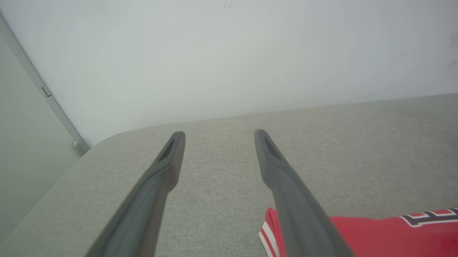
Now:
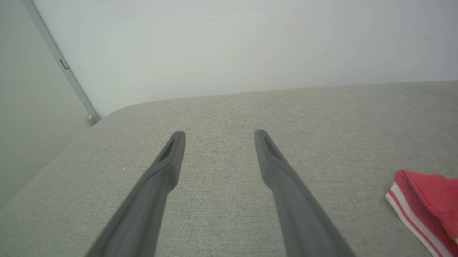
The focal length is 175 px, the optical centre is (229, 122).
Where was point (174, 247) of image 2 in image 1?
out of view
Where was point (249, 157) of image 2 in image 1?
[244, 193]
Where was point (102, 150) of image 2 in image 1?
[93, 192]
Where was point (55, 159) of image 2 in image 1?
[44, 202]
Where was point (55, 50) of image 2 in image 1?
[37, 78]
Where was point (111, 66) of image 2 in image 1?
[96, 91]
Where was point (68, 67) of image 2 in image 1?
[50, 95]
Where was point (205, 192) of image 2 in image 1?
[203, 238]
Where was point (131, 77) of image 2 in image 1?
[117, 101]
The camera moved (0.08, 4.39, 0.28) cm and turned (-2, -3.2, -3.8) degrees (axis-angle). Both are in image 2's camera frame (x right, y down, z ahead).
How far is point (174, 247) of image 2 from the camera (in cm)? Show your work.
In image 1: out of view, so can't triangulate
Estimated depth ≈ 16.1 cm
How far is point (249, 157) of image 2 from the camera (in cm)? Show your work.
In image 1: (244, 193)
Lens distortion: small
With the camera's turn undone = (244, 193) rotated by (2, 3.2, 3.8) degrees = (249, 188)
Shift in y = 188 - 157 = 31 px
Pixels from centre = 188 - 122 = 66 px
Depth = (focal length × move down - pixels from centre × move ahead) / shift = (175 × 4.39 - 66 × 0.28) / 31 = (768.25 - 18.48) / 31 = 749.77 / 31 = 24.2 cm
